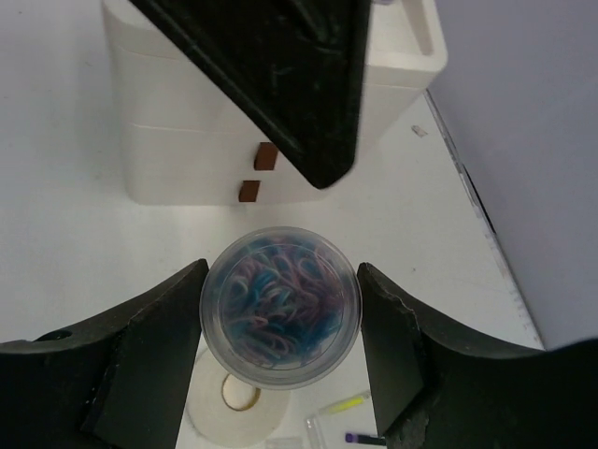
How far away does pixel (426, 48) sit from the point where this was shot?
(a) 29.4in (b) 8.3in (c) 19.3in (d) 12.6in
Answer:
d
Next: pixel (11, 236) or pixel (525, 285), which is closer to the camera?
(a) pixel (11, 236) (b) pixel (525, 285)
Answer:
a
Is pixel (373, 88) nearer than 8in to the camera or not?
(a) Yes (b) No
Answer:
b
Tell me if pixel (4, 305) is beyond 10in from the camera.
(a) Yes (b) No
Answer:
a
Quick one: depth of pixel (274, 179)?
(a) 8.0in (b) 35.4in (c) 16.8in
Answer:
c
What's the range from the camera to pixel (393, 335)?
(a) 5.7in (b) 1.6in (c) 3.8in (d) 2.5in
Answer:
c
